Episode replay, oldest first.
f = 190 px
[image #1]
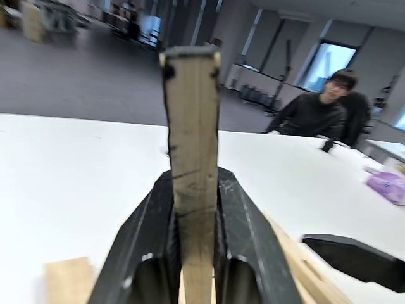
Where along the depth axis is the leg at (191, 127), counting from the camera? The camera is 5.4 cm from the leg at (191, 127).
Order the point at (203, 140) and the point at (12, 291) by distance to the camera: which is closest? I'd say the point at (203, 140).
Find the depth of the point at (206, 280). Somewhere near 7.2 cm.
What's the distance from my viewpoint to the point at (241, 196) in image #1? It's 6.5 cm away.
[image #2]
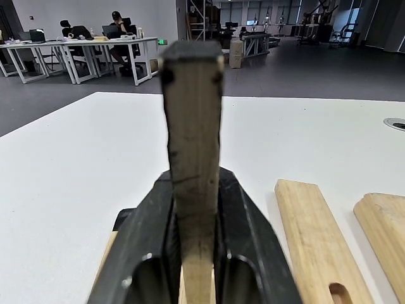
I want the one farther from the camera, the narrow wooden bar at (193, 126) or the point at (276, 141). The point at (276, 141) is the farther one.
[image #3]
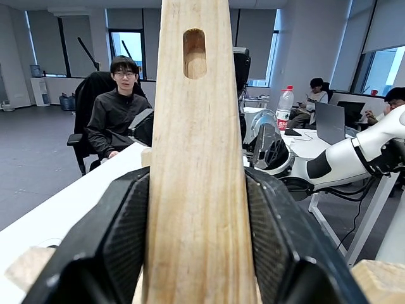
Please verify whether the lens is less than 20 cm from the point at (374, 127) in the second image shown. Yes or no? no
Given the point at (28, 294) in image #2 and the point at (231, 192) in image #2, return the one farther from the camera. The point at (28, 294) in image #2.
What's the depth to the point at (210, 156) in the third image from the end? It's about 5.7 cm away.
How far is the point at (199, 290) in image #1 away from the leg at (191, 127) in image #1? About 6.0 cm.
